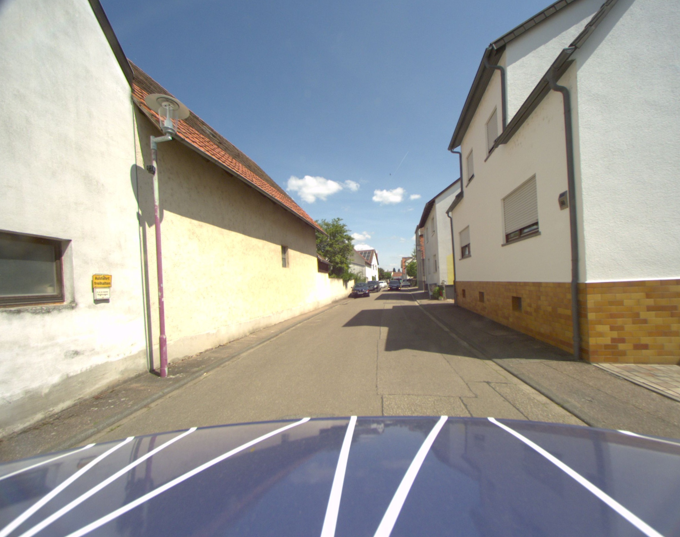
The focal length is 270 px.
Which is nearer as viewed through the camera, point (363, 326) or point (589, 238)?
point (589, 238)

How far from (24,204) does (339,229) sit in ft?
72.1

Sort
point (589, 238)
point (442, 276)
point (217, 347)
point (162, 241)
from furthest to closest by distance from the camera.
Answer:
point (442, 276), point (217, 347), point (162, 241), point (589, 238)

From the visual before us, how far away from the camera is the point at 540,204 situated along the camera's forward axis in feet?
17.7

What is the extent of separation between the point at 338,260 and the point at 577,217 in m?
20.8

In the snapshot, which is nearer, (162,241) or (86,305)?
(86,305)

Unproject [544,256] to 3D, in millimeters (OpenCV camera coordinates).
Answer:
(4227, -242, 5306)

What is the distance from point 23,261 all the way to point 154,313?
1.69m

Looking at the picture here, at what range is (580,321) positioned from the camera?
163 inches

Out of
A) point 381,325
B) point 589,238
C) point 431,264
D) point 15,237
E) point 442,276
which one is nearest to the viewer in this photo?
point 15,237

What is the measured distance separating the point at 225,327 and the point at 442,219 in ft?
52.0

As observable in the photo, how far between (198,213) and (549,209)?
25.7ft

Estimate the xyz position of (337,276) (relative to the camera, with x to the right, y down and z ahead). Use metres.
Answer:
(-0.17, 0.81, 25.07)

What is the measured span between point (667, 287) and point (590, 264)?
3.57ft

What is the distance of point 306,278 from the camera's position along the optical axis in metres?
14.4

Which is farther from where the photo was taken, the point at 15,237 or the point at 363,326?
the point at 363,326

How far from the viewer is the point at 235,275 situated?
823cm

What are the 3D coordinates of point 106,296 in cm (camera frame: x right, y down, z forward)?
(-378, 47, 454)

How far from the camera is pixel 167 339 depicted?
566 centimetres

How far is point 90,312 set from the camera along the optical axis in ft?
14.0

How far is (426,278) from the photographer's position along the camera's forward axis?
27261 mm

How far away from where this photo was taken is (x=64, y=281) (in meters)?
3.96

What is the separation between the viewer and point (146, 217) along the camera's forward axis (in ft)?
18.1
